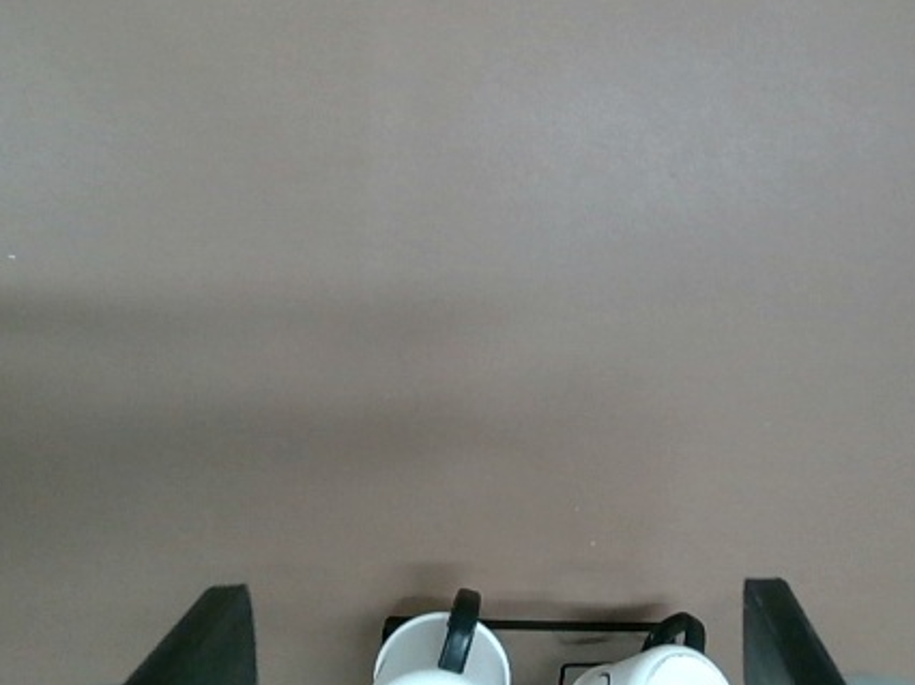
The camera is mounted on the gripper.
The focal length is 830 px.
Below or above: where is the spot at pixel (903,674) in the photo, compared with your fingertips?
below
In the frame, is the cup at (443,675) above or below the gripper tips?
below
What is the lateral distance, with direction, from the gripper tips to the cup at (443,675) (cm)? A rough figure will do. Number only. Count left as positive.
+5
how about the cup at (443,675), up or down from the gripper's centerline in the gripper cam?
down
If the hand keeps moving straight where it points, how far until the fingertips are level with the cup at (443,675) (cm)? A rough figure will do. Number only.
30
